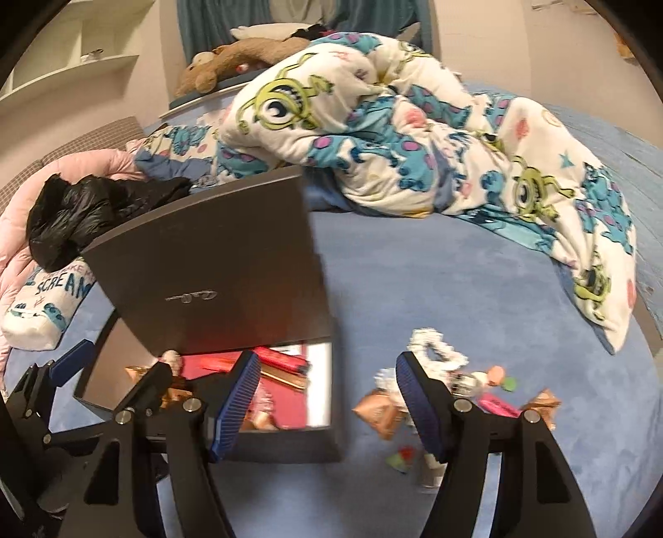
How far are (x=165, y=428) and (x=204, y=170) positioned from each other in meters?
1.251

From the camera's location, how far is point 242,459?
21.9 cm

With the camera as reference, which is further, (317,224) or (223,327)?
(317,224)

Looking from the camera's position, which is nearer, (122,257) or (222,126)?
(122,257)

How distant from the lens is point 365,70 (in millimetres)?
478

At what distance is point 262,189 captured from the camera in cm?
20.1

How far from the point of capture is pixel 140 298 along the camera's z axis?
26.4cm

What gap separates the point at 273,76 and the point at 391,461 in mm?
731

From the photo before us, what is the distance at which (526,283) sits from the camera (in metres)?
0.367

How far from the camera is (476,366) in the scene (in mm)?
279

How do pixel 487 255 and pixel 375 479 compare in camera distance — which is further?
pixel 487 255

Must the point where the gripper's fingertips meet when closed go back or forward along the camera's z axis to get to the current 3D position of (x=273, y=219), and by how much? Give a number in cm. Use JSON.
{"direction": "forward", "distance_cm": 9.1}

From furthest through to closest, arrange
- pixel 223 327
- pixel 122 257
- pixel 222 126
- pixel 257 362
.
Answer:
pixel 222 126, pixel 223 327, pixel 122 257, pixel 257 362

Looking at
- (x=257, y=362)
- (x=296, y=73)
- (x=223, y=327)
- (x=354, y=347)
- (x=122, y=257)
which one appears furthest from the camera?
(x=296, y=73)

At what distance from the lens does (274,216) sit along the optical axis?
218mm

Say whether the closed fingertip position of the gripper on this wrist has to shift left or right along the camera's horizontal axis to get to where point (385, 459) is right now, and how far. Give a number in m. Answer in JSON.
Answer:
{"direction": "right", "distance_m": 0.061}

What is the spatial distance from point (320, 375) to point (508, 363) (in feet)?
0.845

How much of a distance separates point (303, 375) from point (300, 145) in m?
0.473

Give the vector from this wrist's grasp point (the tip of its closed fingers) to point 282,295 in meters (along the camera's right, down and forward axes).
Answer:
(-0.050, -0.026, 0.149)

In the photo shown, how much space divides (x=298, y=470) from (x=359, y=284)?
0.994 ft

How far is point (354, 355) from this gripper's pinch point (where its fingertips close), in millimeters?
205

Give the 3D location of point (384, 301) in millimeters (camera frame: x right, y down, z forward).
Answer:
(90, 25, 391)

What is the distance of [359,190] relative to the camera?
57.6cm

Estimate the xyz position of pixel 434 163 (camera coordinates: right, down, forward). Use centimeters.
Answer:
(25.7, -29.1, 51.8)

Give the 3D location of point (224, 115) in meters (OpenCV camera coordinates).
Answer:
(-0.258, -0.430, 0.498)

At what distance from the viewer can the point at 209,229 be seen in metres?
0.220

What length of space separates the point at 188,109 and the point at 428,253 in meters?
1.463
